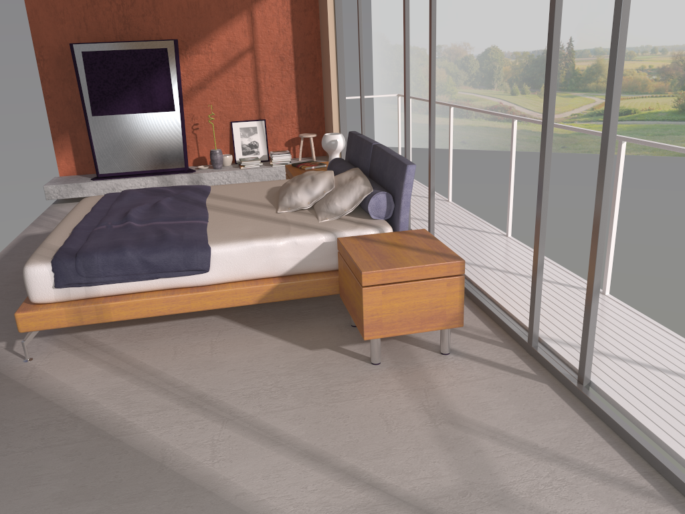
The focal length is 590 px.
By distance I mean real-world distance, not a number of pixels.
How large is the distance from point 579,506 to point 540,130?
872 inches

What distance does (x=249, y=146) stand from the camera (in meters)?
7.92

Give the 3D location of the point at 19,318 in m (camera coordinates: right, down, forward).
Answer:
(-1.84, 0.35, 3.38)

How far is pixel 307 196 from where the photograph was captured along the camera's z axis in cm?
427

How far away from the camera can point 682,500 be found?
2204 mm

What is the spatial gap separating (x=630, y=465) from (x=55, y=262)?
3.08m

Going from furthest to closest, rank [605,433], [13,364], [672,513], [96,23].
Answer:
1. [96,23]
2. [13,364]
3. [605,433]
4. [672,513]

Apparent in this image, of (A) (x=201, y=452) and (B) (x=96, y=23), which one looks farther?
(B) (x=96, y=23)

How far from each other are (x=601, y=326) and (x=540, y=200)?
3.07ft

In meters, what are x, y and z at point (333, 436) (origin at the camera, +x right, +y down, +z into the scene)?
(-0.04, 0.80, 2.66)

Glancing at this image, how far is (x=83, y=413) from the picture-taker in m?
2.92

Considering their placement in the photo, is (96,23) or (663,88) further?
(663,88)

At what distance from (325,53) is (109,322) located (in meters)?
4.90

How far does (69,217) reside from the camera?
4337mm

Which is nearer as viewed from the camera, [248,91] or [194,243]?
[194,243]

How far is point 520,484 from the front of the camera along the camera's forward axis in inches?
91.4

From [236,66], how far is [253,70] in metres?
0.22

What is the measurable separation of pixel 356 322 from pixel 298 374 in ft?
1.40

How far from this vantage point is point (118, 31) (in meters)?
7.24

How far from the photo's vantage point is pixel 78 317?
3447mm

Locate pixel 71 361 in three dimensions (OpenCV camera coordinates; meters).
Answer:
(-1.57, 0.60, 3.44)

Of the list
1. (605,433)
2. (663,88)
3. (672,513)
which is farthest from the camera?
(663,88)

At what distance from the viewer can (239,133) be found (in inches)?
310
